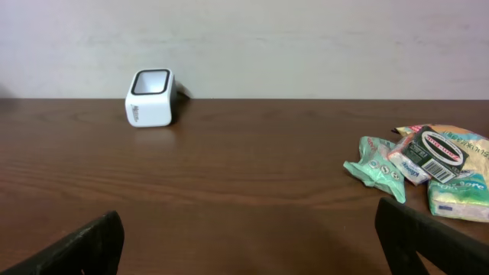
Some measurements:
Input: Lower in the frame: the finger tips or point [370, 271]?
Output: Point [370, 271]
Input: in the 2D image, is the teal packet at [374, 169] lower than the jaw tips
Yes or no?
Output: No
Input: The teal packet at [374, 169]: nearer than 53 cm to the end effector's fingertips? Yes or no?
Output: Yes
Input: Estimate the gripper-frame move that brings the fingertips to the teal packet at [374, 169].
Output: 17.7 cm right, 10.7 cm down, 21.4 cm forward
